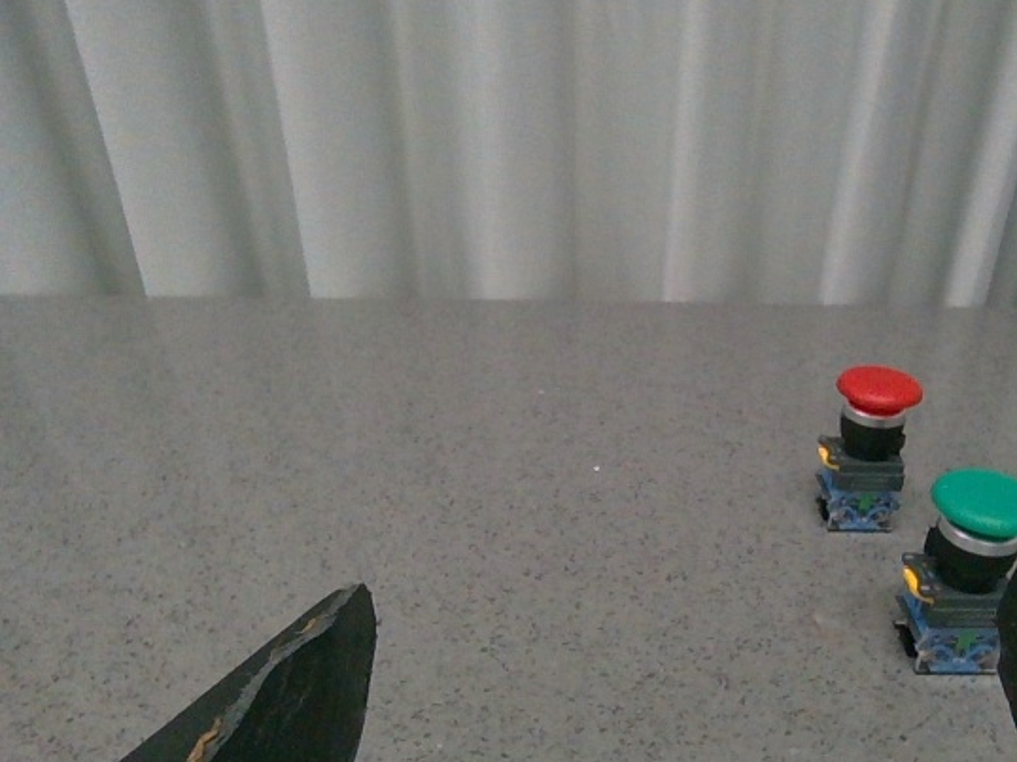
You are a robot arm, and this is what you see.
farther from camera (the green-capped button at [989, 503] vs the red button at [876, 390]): The red button.
